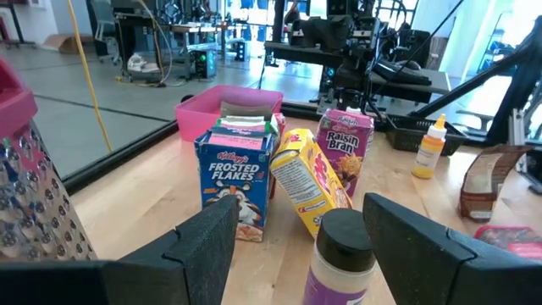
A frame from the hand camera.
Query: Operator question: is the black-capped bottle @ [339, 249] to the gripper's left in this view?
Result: no
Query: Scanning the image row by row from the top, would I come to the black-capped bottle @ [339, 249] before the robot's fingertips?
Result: no
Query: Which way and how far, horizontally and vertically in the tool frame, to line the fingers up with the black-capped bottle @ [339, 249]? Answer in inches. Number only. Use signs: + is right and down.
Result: 1.3, 2.5
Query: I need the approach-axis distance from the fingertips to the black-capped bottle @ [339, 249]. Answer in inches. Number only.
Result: 2.0
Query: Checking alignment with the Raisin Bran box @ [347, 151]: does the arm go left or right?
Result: right
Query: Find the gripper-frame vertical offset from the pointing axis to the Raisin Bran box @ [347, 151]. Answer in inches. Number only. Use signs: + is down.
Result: 3.0
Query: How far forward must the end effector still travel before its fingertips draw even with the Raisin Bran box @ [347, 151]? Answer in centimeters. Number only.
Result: 28.1
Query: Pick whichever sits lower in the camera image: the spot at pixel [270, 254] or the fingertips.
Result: the spot at pixel [270, 254]
